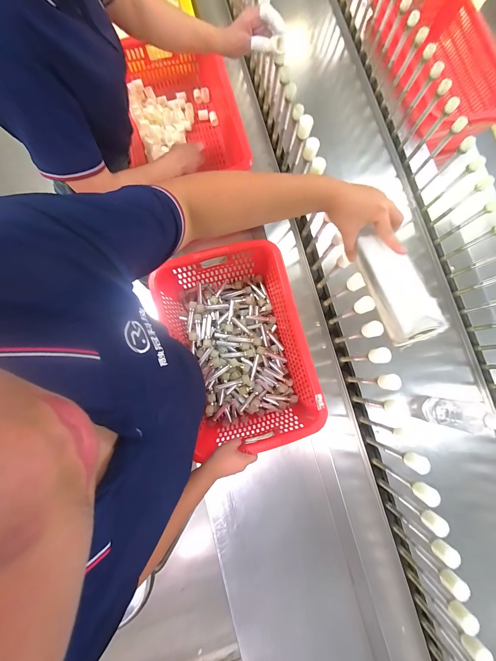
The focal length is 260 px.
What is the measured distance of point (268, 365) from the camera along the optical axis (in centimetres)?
78.2

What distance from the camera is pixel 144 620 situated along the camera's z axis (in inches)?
49.12

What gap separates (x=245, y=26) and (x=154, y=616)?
216.0cm

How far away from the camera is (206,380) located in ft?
2.416

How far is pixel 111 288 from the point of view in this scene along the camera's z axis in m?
0.261

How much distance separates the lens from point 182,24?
21.95 inches

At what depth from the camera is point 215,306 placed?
30.39 inches

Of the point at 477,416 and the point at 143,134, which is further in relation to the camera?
the point at 143,134

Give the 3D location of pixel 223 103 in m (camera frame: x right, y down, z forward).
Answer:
(-0.083, -0.780, 0.905)

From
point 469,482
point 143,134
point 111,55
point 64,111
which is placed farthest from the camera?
point 143,134

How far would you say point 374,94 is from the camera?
30.62 inches

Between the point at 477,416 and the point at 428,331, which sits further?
the point at 477,416

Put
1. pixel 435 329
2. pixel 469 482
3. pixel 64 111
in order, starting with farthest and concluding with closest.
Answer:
pixel 469 482 → pixel 64 111 → pixel 435 329

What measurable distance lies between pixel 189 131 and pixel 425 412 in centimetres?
110.0

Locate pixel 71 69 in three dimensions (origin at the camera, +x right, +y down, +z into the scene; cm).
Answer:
(-29.4, -43.6, 44.1)

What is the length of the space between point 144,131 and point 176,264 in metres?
0.507

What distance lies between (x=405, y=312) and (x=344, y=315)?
191 millimetres

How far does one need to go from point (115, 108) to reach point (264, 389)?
75.4 centimetres

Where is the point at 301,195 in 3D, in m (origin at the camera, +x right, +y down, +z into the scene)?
(0.082, -0.205, 0.401)

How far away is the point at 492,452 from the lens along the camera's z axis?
0.646 m

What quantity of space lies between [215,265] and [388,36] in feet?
2.479

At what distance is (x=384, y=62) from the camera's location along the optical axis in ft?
2.390
